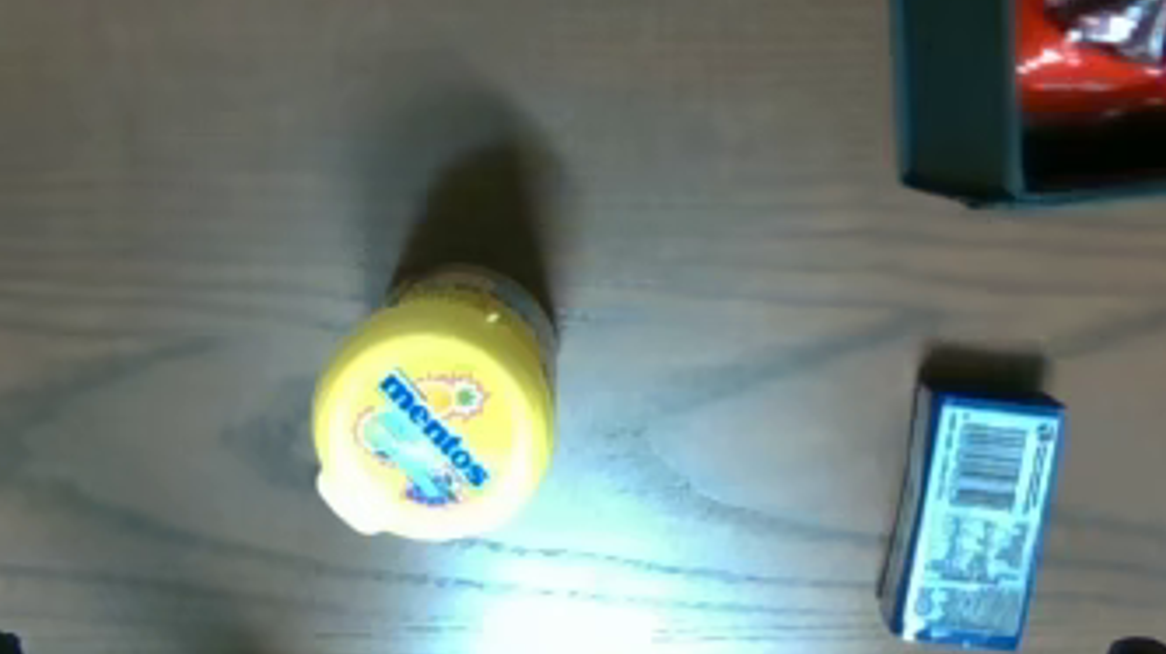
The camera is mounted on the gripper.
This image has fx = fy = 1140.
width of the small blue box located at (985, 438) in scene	4.1 centimetres
